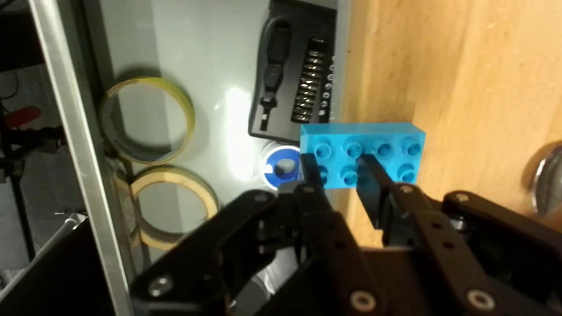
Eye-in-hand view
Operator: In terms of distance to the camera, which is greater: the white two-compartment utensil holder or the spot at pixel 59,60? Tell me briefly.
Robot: I can't find the white two-compartment utensil holder in this picture.
